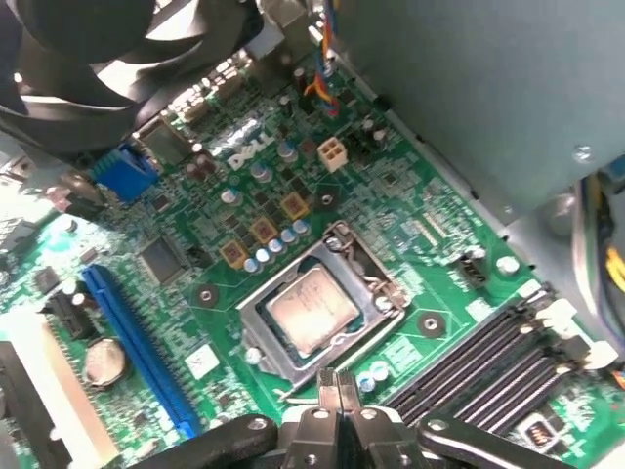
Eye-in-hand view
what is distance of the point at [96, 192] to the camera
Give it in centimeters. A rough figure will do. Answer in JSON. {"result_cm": 20}
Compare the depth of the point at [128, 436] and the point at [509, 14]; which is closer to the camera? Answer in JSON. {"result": "point at [509, 14]"}
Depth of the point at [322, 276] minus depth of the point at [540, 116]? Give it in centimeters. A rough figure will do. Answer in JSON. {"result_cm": 6}
